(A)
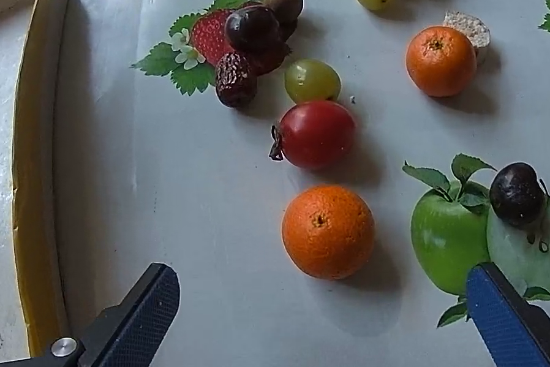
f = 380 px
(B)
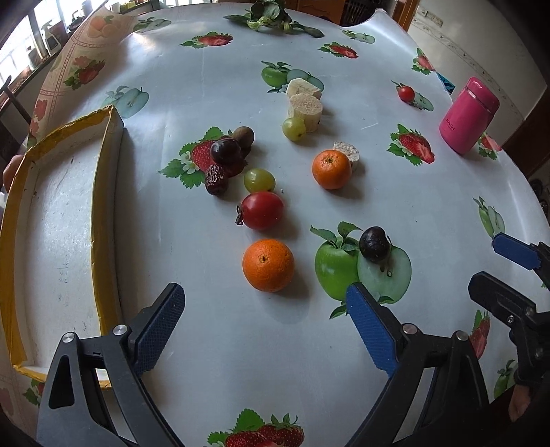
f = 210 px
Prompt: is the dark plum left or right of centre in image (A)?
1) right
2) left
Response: 1

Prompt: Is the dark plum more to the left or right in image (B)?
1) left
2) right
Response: 2

